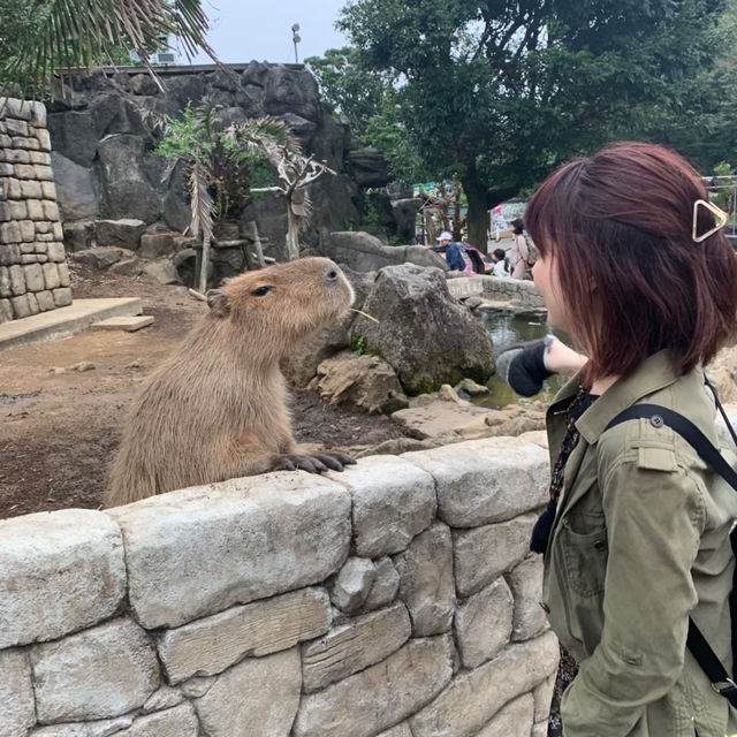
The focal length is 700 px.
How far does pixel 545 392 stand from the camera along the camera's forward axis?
561 cm

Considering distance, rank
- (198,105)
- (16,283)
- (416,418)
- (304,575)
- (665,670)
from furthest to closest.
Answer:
(198,105), (16,283), (416,418), (304,575), (665,670)

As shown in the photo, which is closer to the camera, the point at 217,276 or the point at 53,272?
the point at 53,272

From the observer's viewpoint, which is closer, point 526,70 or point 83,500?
point 83,500

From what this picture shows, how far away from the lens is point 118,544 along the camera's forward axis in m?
1.51

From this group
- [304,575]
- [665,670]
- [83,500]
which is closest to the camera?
[665,670]

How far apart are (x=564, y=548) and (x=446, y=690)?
126 centimetres

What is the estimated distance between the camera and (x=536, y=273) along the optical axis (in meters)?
1.30

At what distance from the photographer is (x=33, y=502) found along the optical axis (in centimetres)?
316

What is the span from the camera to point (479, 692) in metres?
2.35

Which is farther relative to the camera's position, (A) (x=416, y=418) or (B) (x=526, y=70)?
(B) (x=526, y=70)

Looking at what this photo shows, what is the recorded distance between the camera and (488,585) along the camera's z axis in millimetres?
2305

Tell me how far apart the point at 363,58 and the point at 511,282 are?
975cm

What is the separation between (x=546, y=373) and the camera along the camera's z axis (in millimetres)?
1653

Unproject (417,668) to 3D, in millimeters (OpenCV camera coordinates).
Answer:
(150, 921, 2150)

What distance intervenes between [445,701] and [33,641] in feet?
4.42

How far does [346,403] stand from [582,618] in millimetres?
3728

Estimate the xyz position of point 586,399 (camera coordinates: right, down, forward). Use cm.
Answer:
(43, 6, 137)

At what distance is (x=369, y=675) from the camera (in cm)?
202

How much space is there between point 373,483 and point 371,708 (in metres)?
0.69

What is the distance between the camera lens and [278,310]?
2.43 meters

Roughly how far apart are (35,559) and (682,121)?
2048 cm

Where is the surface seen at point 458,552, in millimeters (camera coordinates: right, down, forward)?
(281, 571, 2178)
